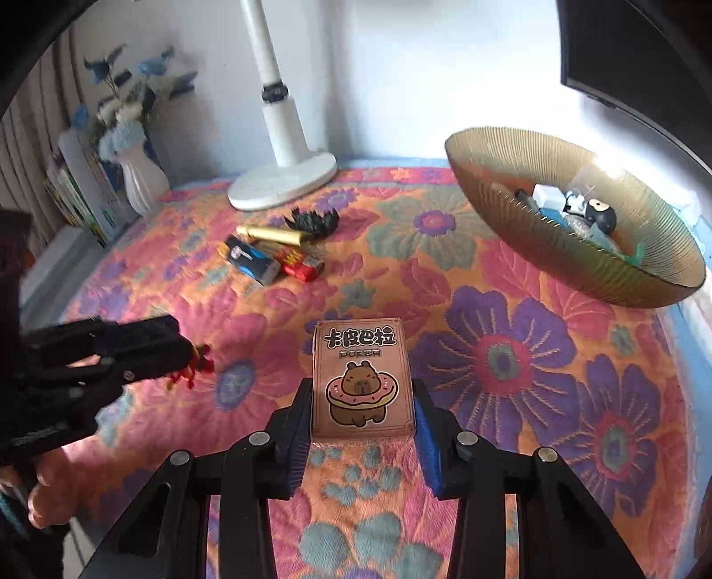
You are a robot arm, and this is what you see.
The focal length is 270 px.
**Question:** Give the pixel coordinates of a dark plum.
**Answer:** I'd need a view that shows the dark plum, and this one doesn't.

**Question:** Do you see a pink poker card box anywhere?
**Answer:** yes

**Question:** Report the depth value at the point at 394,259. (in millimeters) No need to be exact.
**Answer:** 208 mm

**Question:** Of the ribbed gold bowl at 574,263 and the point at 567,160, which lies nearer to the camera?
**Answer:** the ribbed gold bowl at 574,263

